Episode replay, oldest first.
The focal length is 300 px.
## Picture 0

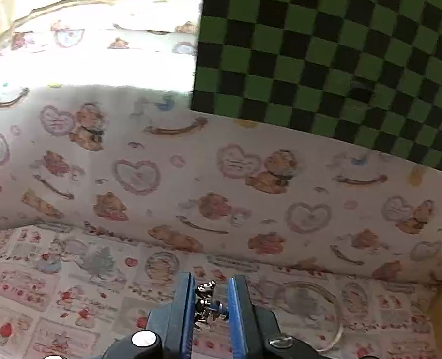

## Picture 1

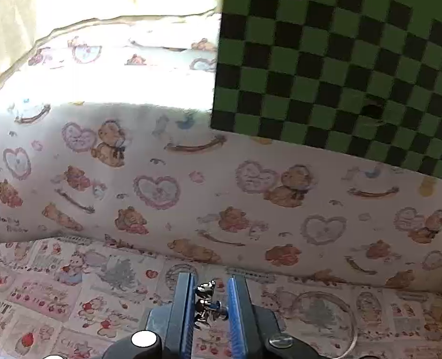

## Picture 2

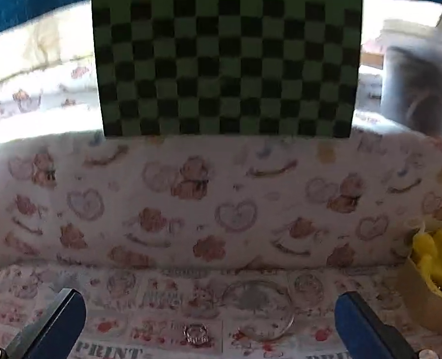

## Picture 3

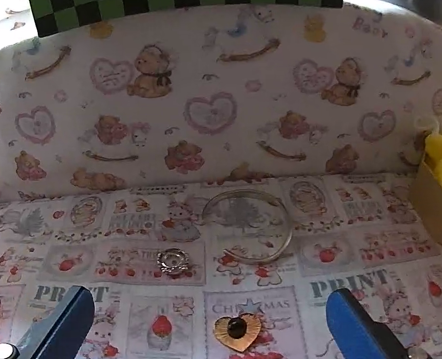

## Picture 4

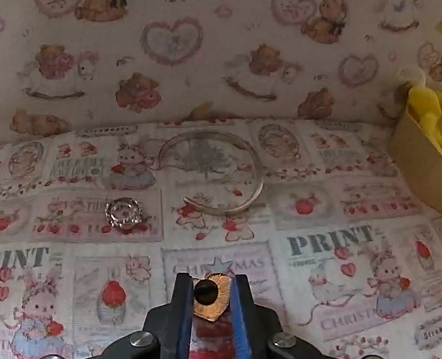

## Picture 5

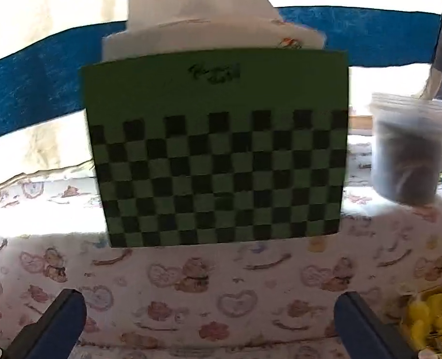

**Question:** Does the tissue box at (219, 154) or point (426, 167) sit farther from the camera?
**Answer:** Point (426, 167), it's more distant.

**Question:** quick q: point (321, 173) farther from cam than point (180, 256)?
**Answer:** No.

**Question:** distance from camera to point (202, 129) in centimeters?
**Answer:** 17.9 cm or so.

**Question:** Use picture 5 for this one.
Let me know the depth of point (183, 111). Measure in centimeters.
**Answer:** 17.5 cm.

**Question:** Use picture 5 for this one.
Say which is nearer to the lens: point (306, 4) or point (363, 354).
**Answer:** Point (363, 354) sits closer.

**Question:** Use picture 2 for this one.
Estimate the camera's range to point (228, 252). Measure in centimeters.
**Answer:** Maybe 26.7 cm.

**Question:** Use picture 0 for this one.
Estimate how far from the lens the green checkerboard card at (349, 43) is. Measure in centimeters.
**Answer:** Depth: 12.2 cm.

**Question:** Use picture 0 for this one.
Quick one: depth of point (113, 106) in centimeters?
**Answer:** The depth is 18.0 cm.

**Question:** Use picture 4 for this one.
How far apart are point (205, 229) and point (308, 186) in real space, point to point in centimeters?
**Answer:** Around 7.0 cm, point to point.

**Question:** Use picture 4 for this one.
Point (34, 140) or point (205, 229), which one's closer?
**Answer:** Closer: point (205, 229)

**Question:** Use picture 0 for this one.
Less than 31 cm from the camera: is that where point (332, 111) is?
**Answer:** Yes.

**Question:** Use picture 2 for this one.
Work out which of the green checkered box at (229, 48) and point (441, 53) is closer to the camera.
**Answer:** The green checkered box at (229, 48) is nearer.

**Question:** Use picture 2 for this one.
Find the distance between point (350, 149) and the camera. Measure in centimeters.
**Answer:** Estimated at 22.3 cm.

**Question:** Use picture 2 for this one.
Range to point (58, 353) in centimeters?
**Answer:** About 7.0 cm from the camera.

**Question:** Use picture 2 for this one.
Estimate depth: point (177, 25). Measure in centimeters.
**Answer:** 16.0 cm or so.

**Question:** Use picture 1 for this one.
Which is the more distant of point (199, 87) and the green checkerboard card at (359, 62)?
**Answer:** Point (199, 87) is more distant.

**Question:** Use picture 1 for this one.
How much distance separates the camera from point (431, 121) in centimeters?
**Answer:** That's 13.8 cm.

